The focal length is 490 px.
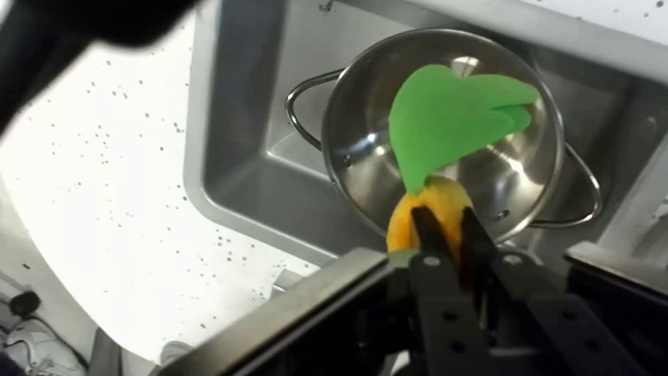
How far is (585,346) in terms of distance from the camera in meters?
0.09

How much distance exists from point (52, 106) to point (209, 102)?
0.429 ft

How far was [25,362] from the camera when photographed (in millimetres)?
1520

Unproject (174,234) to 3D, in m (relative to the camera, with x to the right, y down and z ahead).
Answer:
(-0.117, 0.035, 0.373)

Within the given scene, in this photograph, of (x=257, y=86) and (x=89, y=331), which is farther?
(x=89, y=331)

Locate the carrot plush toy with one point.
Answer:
(434, 146)

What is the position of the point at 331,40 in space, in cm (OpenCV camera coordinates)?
(-0.1, -9.5, 31.8)

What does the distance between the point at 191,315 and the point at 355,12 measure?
0.27m

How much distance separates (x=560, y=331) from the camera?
0.293ft

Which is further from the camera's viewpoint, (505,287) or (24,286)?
(24,286)

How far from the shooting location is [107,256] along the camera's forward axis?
0.41m

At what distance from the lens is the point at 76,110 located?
356mm

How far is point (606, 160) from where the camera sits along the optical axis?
244 millimetres

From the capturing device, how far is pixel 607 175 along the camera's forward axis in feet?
0.79

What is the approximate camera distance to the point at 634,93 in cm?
23.1

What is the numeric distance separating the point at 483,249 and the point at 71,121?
1.082 feet

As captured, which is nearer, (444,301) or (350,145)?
(444,301)

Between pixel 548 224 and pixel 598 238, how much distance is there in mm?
25
